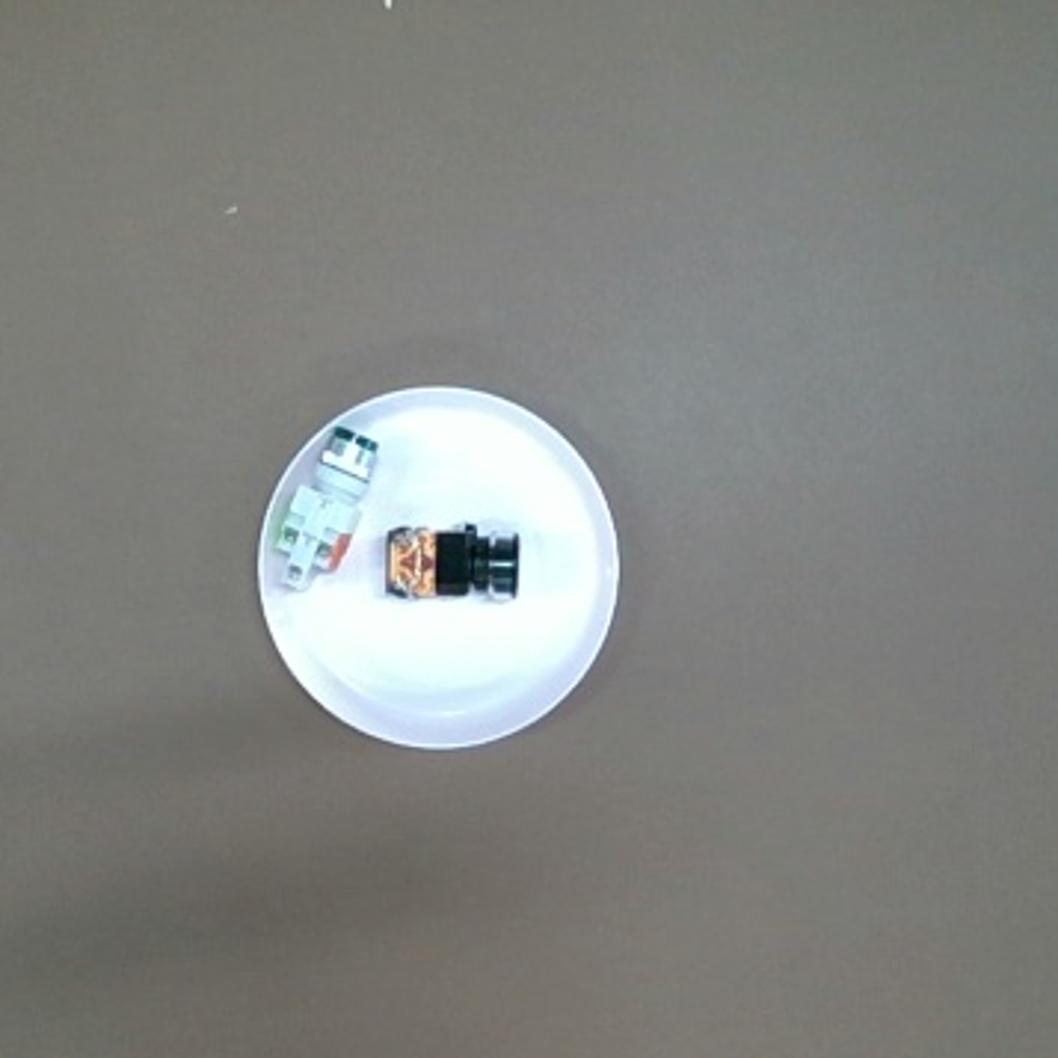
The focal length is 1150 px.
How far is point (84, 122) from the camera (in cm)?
57.7
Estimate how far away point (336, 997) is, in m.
0.633
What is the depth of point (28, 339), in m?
0.591
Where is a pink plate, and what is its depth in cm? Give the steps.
Pixel: (451, 686)
Endpoints: (256, 569), (617, 569)
Span in the image = 617 − 256 = 361 px
Real span ≈ 18.5 cm
Distance = focal length × real span ÷ span in the image = 1150 × 18.5 ÷ 361 = 58.9 cm
